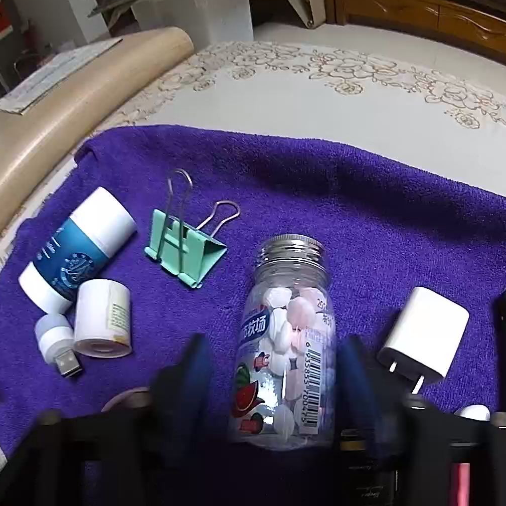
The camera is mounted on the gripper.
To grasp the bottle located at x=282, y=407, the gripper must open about 1.3in.
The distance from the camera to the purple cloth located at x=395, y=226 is 5.9in.
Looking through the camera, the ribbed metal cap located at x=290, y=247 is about 4.8in away.
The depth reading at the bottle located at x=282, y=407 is 3.4in.
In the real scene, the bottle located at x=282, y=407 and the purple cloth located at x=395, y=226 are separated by 4.2in, point to point.
